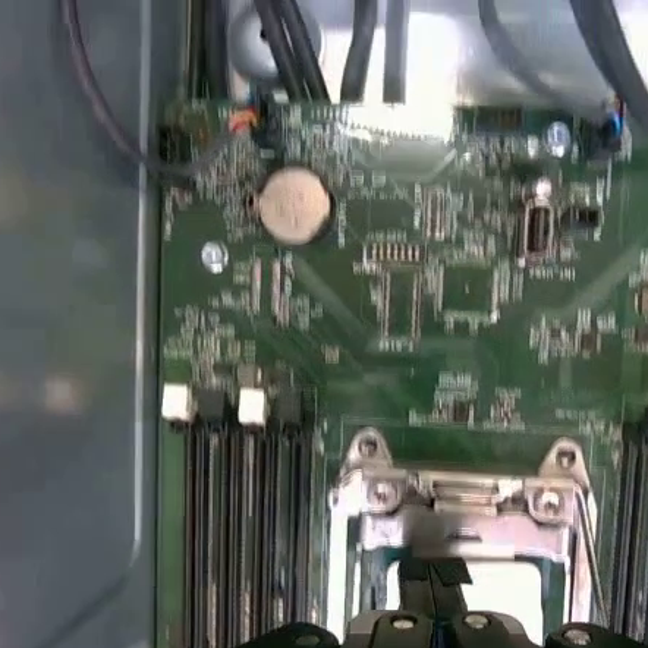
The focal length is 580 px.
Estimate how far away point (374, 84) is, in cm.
17.8
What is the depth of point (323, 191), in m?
0.16
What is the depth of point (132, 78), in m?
0.15
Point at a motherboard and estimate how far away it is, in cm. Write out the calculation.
Position in the image: (519, 343)
Edge pixels: (507, 604), (525, 110)
Apparent size = sqrt((525 - 507)**2 + (604 - 110)**2) = 494 px
Physical size ~ 13.7 cm
Distance from the camera = focal length * physical size / apparent size = 580 * 13.7 / 494 = 16.1 cm
